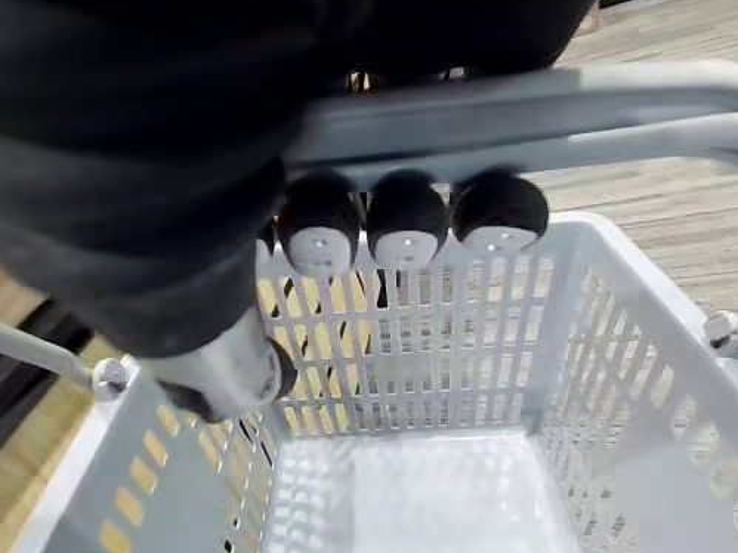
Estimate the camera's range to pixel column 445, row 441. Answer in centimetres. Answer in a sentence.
Seen from the camera, pixel column 445, row 441 lies at a depth of 37.2 cm.
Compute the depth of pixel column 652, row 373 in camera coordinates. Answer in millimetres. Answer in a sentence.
The z-distance from the camera to pixel column 652, row 373 is 220 mm.
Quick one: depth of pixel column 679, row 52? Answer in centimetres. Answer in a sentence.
Seen from the camera, pixel column 679, row 52 lies at a depth of 153.9 cm.
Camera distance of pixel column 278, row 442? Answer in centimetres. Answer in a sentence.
Seen from the camera, pixel column 278, row 442 lies at a depth of 37.5 cm.
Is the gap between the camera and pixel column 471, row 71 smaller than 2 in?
no
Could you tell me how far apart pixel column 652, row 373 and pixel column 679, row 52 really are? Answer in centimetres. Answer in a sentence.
Measured in 3D, the distance from pixel column 652, row 373 to pixel column 679, row 52 is 174.7 cm.
